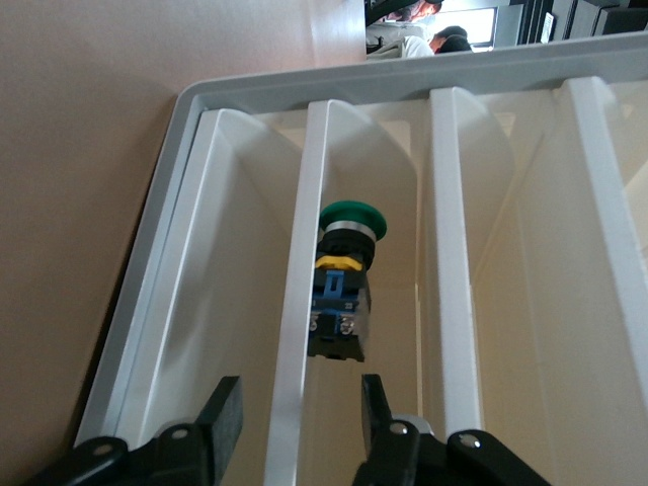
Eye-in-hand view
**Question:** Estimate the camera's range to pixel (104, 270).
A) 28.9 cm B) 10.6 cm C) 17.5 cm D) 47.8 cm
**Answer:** C

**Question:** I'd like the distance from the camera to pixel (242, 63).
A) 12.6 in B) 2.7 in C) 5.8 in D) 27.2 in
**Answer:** A

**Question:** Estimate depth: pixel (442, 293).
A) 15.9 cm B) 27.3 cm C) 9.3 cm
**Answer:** A

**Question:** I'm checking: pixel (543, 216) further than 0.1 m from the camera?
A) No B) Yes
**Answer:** B

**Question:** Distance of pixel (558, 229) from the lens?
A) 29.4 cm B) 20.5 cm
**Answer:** B

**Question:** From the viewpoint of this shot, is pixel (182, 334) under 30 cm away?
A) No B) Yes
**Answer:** B

